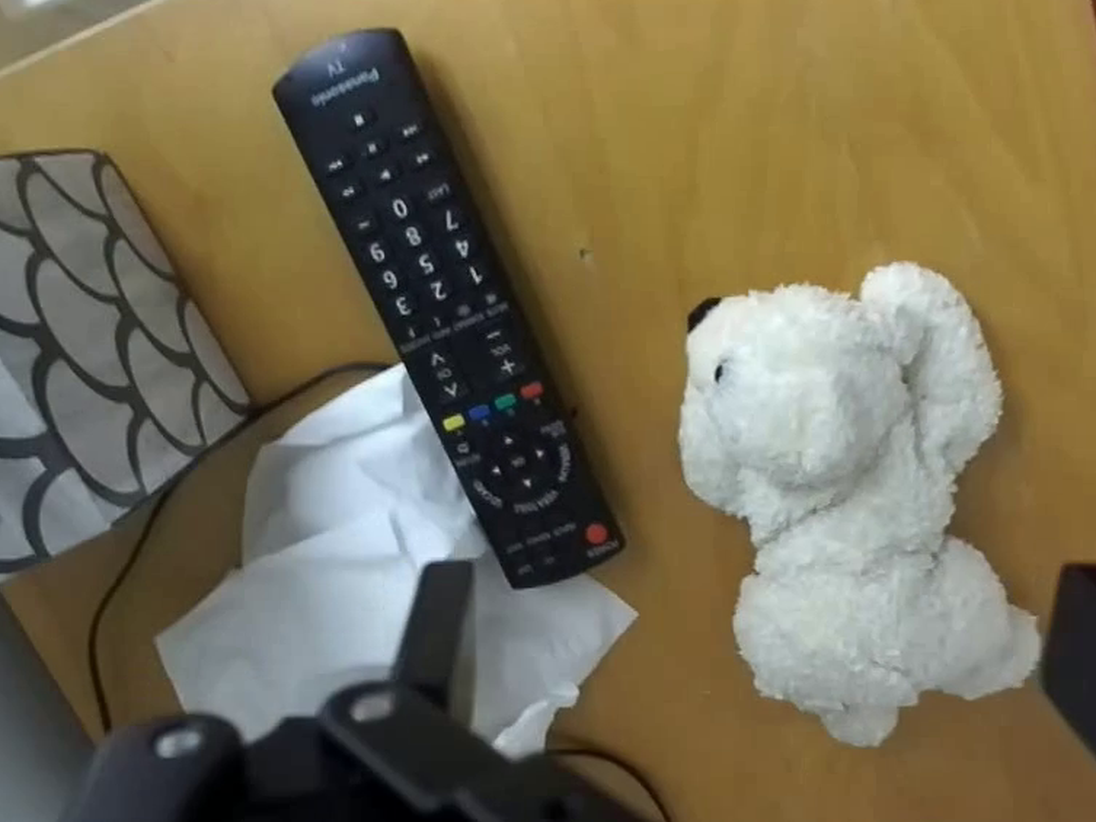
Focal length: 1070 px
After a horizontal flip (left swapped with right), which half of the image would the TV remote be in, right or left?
right
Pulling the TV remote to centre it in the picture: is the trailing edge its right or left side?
left
